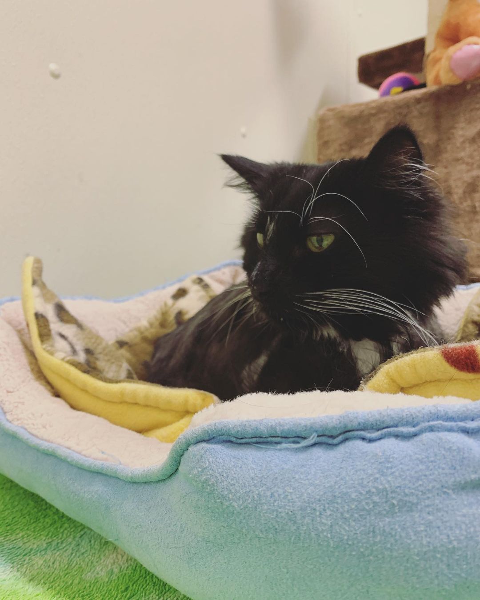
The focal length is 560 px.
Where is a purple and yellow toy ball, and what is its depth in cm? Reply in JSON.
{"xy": [398, 84], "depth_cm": 77.3}
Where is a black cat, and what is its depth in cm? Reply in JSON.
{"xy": [322, 278], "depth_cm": 38.6}
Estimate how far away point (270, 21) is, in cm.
81.2
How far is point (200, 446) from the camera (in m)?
0.270
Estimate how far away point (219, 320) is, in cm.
48.8
